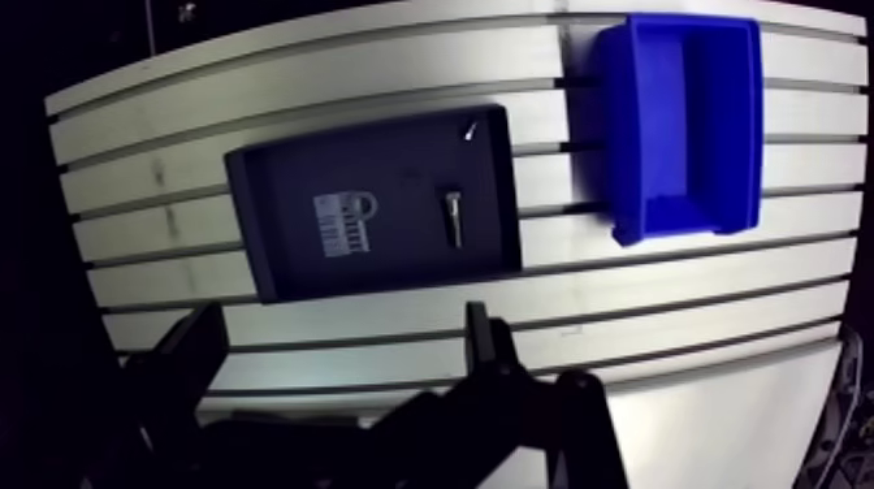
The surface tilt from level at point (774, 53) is 0 deg.
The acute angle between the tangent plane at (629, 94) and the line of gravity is 1 deg.
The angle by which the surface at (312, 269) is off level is 1 deg.
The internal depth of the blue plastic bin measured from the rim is 7cm.
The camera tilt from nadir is 19 deg.
